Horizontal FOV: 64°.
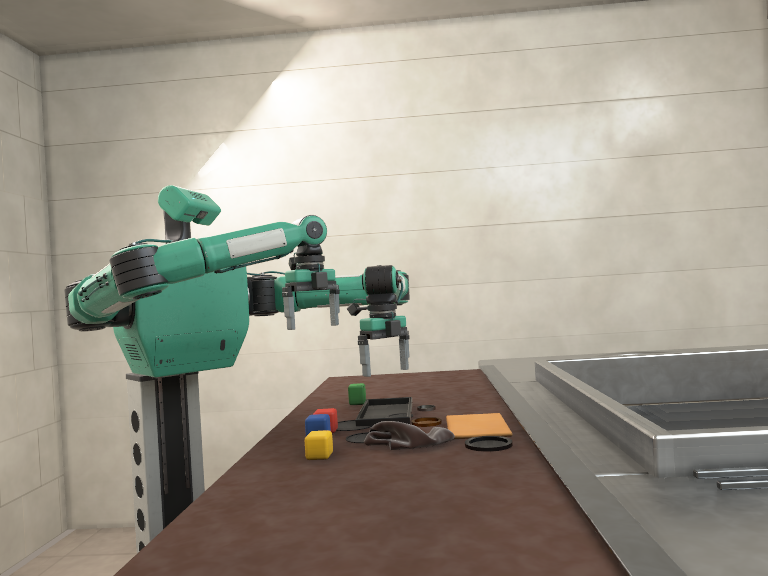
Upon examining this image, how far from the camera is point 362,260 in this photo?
3.245 metres

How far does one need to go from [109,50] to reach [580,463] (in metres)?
3.323

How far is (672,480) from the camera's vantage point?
1.005 metres

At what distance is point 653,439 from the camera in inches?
40.42

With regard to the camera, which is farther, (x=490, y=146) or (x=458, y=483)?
(x=490, y=146)

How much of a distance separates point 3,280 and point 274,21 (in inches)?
72.84

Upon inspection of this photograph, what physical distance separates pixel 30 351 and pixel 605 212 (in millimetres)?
3038

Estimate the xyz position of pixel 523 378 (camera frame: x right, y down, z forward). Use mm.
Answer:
(496, 322, 2177)

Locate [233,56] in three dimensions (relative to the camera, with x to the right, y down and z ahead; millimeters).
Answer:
(-809, -1245, 3293)

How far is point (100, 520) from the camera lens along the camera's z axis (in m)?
3.336

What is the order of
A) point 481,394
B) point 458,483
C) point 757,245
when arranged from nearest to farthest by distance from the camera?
point 458,483
point 481,394
point 757,245

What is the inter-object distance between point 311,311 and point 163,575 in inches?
98.66

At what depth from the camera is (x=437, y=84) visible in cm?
322.1

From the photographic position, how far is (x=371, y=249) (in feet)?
10.638

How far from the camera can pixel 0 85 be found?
3.032m

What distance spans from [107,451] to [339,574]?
9.906 feet

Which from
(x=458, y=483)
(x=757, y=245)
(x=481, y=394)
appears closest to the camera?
(x=458, y=483)

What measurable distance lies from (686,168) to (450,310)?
1.407 metres

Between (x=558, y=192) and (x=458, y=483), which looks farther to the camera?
(x=558, y=192)

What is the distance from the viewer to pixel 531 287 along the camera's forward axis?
3187 millimetres

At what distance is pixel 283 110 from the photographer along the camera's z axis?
3275 millimetres

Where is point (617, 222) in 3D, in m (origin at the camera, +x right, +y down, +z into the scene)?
(1.205, -0.338, 3.160)
